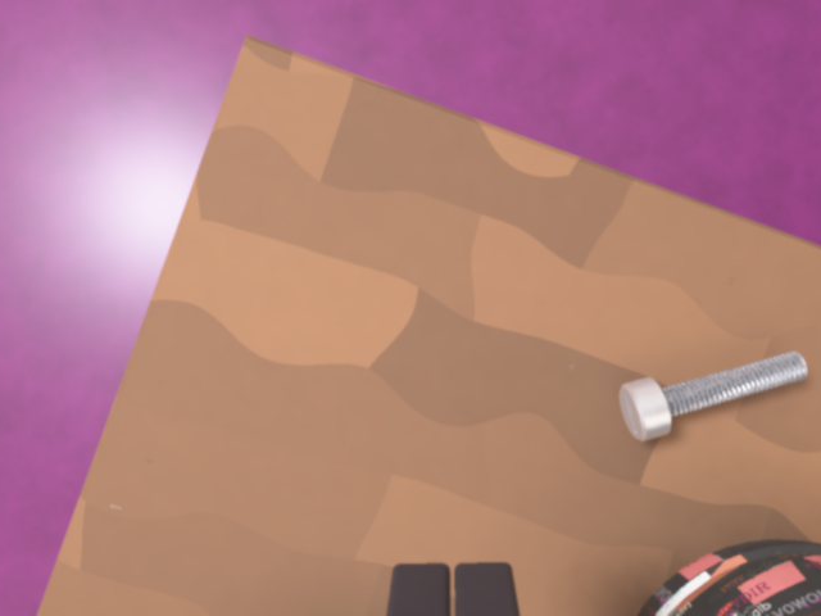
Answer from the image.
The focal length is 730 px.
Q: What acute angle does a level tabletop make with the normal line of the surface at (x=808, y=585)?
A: 49 degrees.
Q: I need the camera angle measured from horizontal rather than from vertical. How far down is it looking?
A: 87 degrees.
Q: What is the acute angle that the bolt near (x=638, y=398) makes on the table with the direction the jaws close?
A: 14 degrees.
